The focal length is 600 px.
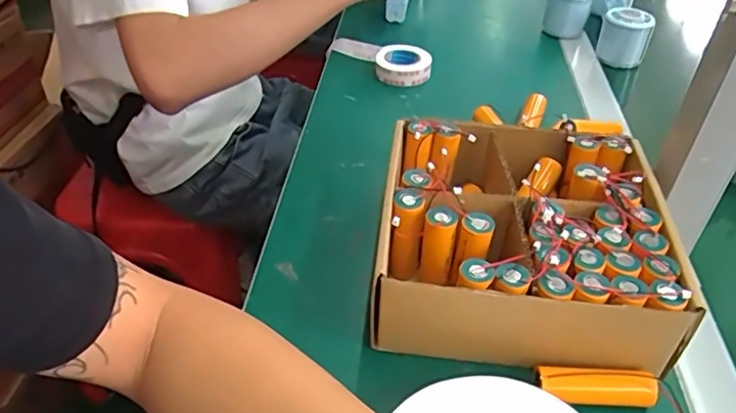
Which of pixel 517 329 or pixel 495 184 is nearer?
pixel 517 329

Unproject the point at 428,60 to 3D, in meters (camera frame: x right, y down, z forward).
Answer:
(0.071, -0.169, 0.694)

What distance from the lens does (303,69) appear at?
1.325m

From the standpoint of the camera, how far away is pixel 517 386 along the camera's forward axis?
0.364 metres

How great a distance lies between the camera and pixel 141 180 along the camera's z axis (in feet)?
2.930

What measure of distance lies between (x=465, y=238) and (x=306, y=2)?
0.411m

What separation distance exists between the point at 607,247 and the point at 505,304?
8.1cm

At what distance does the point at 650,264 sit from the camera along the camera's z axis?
370mm

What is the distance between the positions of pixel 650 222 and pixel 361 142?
289 millimetres

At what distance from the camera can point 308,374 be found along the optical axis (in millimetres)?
315

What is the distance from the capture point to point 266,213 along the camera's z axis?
3.042 ft

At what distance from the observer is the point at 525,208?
0.411 metres

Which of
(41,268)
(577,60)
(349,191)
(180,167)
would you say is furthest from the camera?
(180,167)

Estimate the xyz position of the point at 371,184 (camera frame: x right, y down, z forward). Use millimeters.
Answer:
(3, -20, 541)

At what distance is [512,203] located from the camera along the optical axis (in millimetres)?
417

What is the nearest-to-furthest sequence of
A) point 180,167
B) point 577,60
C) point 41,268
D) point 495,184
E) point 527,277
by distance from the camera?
point 41,268 → point 527,277 → point 495,184 → point 577,60 → point 180,167

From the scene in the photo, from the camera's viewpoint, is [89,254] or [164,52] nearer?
[89,254]

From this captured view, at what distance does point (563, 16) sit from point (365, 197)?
0.449 m

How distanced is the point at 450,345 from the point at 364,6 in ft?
1.904

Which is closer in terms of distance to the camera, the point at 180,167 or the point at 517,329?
the point at 517,329

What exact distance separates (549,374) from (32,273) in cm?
29.3

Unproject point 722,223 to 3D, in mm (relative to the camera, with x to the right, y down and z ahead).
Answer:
(362, 17, 611)

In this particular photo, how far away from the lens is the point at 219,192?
0.933 m
